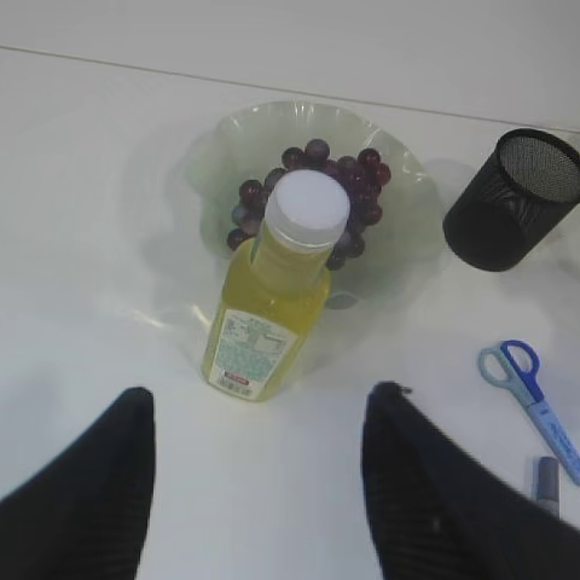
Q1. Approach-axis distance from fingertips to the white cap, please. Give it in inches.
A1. 7.0

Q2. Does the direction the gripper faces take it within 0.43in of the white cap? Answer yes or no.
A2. no

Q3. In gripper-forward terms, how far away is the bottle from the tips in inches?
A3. 7.8

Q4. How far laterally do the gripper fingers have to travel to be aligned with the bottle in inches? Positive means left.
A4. -0.4

